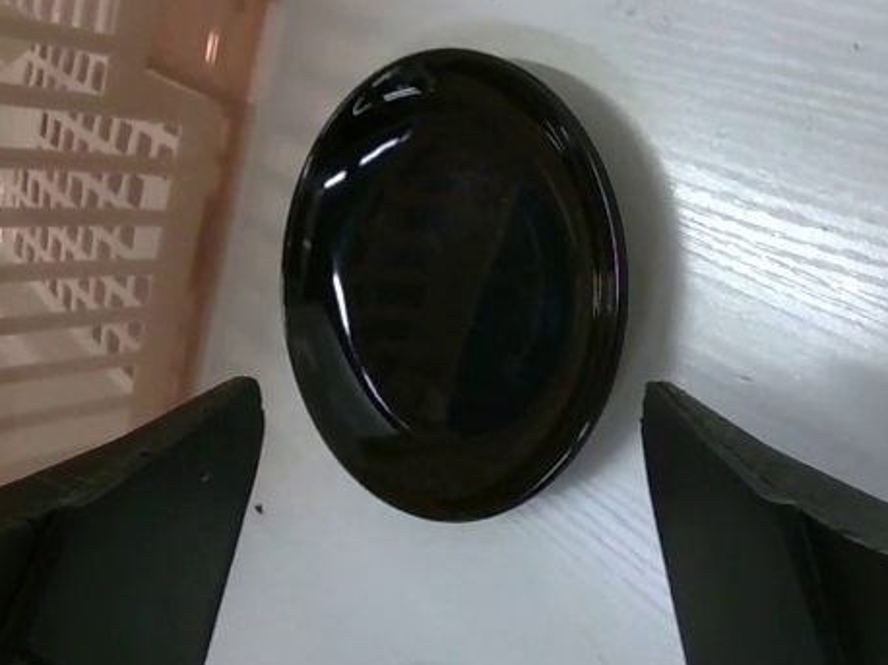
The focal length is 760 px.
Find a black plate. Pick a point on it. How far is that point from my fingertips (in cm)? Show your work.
Where the fingertips would meet: pixel (448, 396), depth ≈ 14.9 cm
Black plate: pixel (454, 245), depth ≈ 24.7 cm
Ahead = object depth − fingertip depth = 24.7 − 14.9 = 9.8 cm
Right of the fingertips ≈ -0.2 cm
Down from the fingertips ≈ -3.6 cm
Straight-line distance = √(ahead² + right² + down²) = √(9.8² + (-0.2)² + (-3.6)²) = 10.4 cm
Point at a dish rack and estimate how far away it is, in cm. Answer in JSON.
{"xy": [31, 169], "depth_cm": 26.9}
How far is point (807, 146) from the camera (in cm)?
18.2
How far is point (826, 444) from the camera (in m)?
0.180
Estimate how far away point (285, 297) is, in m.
0.290
